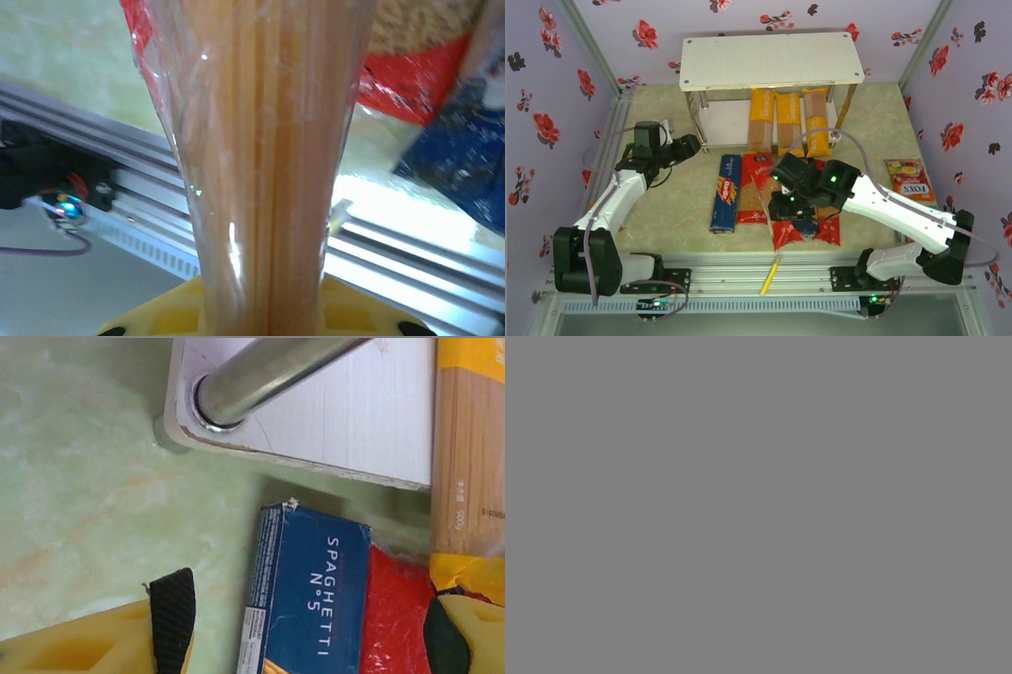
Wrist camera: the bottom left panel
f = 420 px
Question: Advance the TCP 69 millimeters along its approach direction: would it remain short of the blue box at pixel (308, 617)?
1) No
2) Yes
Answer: 2

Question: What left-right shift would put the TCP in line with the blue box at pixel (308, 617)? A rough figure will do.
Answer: Left by 3 millimeters

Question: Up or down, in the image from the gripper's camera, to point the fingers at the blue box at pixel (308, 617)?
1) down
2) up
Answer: 1

